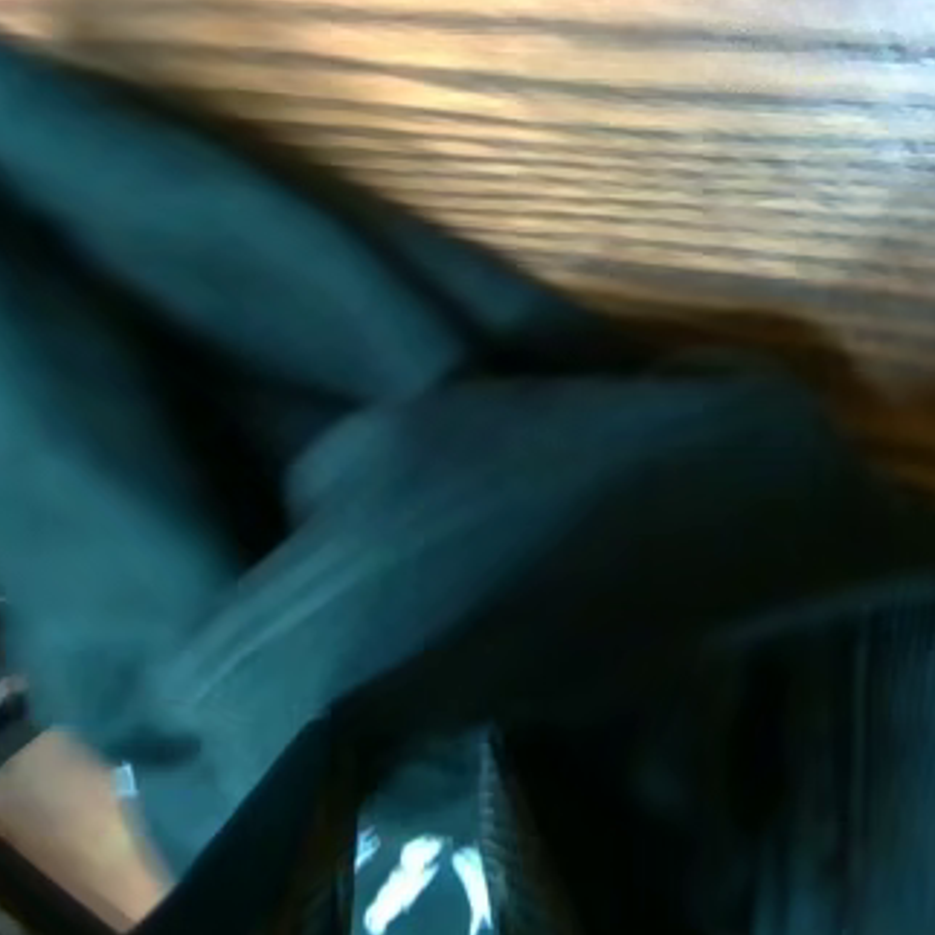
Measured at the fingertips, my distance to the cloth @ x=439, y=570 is 0.02 metres.
